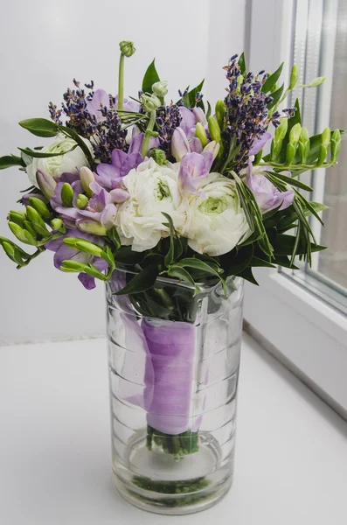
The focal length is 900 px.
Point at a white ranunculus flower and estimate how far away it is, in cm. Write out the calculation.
Pixel: (151, 206)
Opposite edges: (137, 250), (163, 165)
Size in pixels = √((163 − 137)² + (250 − 165)²) = 89 px
Actual size ≈ 6.7 cm
Distance from the camera = focal length × actual size ÷ size in pixels = 900 × 6.7 ÷ 89 = 67.8 cm
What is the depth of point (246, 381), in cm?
104.1
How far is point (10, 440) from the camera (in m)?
0.907
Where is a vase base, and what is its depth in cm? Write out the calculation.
Pixel: (173, 478)
Opposite edges: (114, 479), (232, 477)
Size in pixels = √((232 − 114)² + (479 − 477)²) = 118 px
Actual size ≈ 10.5 cm
Distance from the camera = focal length × actual size ÷ size in pixels = 900 × 10.5 ÷ 118 = 80.1 cm
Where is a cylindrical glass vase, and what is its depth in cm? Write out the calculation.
Pixel: (173, 392)
Opposite edges: (173, 280), (173, 513)
Size in pixels = 513 − 280 = 233 px
Actual size ≈ 20.5 cm
Distance from the camera = focal length × actual size ÷ size in pixels = 900 × 20.5 ÷ 233 = 79.2 cm
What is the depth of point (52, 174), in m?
0.716
